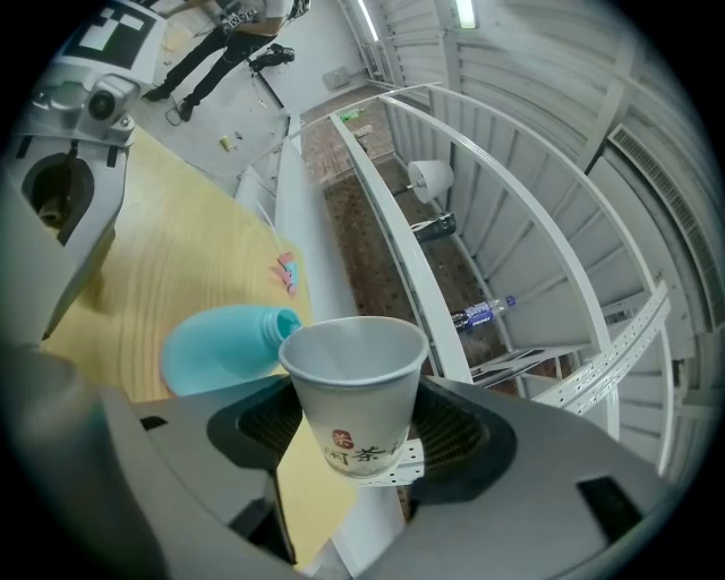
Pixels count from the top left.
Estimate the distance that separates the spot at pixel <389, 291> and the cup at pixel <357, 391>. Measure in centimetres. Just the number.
107.4
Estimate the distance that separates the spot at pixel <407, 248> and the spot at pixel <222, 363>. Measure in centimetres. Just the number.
42.7
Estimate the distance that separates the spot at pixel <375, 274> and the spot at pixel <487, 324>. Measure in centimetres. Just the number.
76.8
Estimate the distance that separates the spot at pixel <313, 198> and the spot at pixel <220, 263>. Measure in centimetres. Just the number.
114.0
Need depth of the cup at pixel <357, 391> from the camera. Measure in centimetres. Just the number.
4.6
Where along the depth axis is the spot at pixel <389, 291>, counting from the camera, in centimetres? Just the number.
110.1
